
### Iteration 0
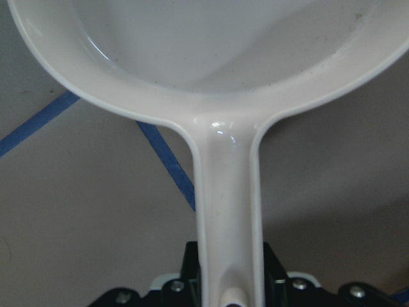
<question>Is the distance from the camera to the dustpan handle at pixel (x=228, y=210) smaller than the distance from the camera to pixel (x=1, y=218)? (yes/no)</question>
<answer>yes</answer>
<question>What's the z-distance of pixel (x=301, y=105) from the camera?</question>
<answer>~6 in</answer>
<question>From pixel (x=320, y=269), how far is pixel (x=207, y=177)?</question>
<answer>~5 in</answer>
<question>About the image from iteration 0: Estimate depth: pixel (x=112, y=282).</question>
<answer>~9 in</answer>

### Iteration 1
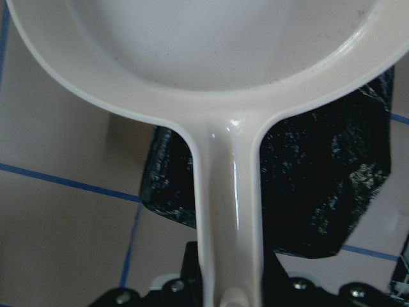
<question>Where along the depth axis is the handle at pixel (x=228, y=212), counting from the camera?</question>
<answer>~5 in</answer>
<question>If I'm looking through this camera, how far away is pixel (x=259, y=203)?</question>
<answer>~5 in</answer>
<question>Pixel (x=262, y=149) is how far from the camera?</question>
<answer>~12 in</answer>
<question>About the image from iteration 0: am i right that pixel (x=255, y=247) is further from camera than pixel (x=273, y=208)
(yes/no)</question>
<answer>no</answer>
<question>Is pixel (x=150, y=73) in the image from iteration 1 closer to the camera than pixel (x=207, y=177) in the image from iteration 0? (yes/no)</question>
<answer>no</answer>
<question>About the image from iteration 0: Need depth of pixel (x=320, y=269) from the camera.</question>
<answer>~8 in</answer>
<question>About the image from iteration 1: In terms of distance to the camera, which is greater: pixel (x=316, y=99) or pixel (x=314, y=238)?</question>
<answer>pixel (x=314, y=238)</answer>
